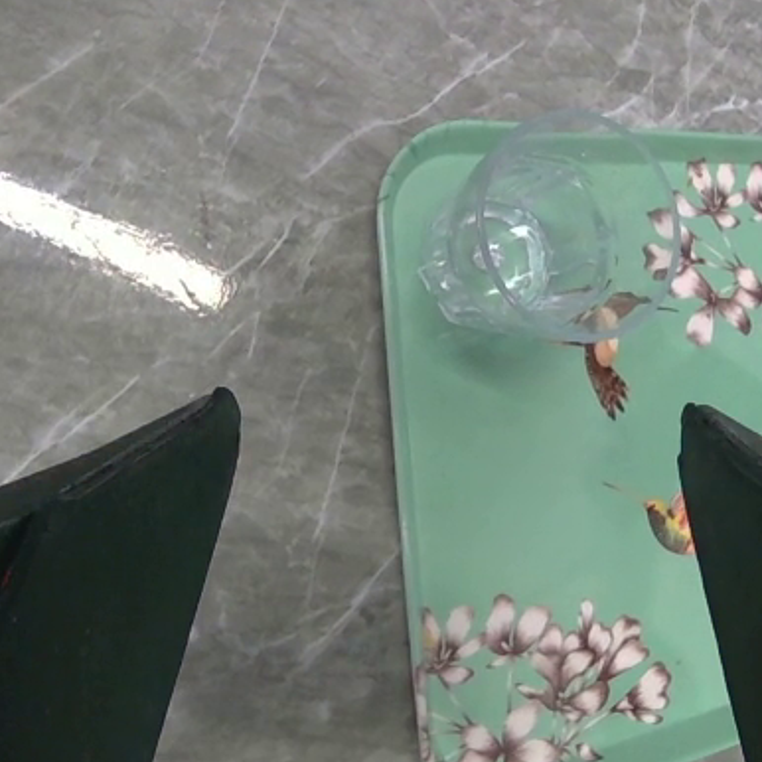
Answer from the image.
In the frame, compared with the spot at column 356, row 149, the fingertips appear lower.
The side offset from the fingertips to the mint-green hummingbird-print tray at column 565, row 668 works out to 42 mm to the right.
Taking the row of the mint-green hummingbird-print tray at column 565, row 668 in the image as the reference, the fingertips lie above it.
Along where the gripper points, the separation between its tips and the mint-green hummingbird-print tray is 25 mm.
